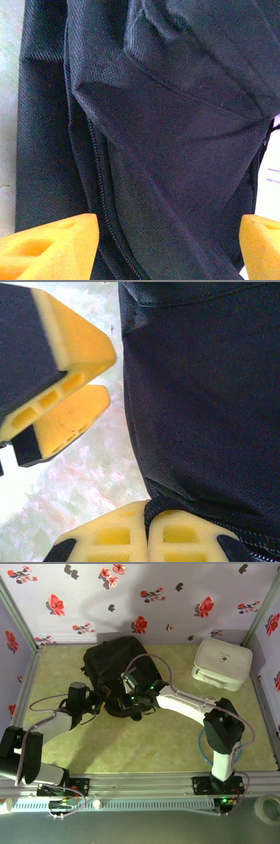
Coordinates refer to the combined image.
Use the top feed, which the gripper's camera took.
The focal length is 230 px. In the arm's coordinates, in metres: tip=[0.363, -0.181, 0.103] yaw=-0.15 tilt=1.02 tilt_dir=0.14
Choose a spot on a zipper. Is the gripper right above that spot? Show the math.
Zipper: at (99, 171)
Where the gripper would land: (99, 185)
Offset right in the image ~ 0.001 m
Offset up in the image ~ 0.007 m
Image right, in the arm's axes = (cos(yaw), sin(yaw)) = (cos(-0.15), sin(-0.15)) = (0.989, -0.149)
Image up, in the arm's axes = (-sin(yaw), cos(yaw)) = (0.149, 0.989)
Move = offset right * image right + offset up * image up = 0.001 * (0.989, -0.149) + 0.007 * (0.149, 0.989) = (0.002, 0.007) m
New position = tip + move = (0.363, -0.181) + (0.002, 0.007) = (0.365, -0.174) m
Distance to move = sqrt(0.002**2 + 0.007**2) = 0.007 m
Lined up (within 0.02 m)? 0.007 < 0.02, so yes
